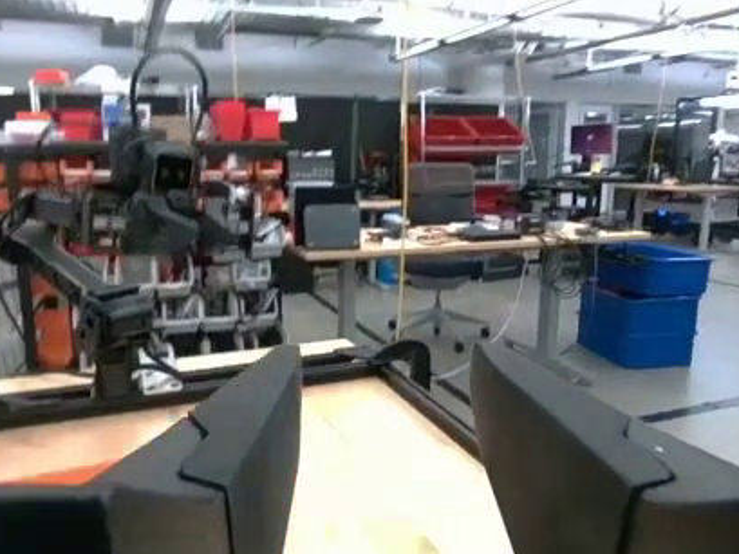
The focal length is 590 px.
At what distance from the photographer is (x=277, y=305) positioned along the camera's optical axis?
8.019 ft

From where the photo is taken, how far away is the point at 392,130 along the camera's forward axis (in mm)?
5078

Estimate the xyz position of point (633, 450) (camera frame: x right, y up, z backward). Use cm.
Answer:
(2.9, -1.9, -6.8)

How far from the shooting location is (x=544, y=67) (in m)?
5.529

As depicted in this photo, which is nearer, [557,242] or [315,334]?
[557,242]

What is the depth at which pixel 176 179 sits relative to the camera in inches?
23.69

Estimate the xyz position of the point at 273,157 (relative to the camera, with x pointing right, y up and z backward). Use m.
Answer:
(-0.392, 0.484, -2.356)

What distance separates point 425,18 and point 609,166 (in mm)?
2103

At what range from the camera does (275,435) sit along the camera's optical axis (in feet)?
0.257

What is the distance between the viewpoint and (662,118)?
18.495 feet

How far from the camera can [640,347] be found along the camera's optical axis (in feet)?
10.457

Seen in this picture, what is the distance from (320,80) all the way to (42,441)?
5015mm

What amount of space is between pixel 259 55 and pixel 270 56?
0.316ft

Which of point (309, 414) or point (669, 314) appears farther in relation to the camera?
point (669, 314)

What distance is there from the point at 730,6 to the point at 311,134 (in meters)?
3.652

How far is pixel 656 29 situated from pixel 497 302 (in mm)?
3064

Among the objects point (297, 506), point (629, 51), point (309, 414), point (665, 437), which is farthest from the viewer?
point (629, 51)

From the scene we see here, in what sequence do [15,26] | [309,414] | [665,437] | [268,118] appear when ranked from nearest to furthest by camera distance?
1. [665,437]
2. [309,414]
3. [268,118]
4. [15,26]

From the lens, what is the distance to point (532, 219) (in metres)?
3.055

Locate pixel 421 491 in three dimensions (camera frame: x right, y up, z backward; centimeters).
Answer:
(4.9, -20.6, -56.8)

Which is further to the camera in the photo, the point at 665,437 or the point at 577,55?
the point at 577,55

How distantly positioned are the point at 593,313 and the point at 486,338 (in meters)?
0.616

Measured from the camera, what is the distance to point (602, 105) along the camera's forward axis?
5.615 m
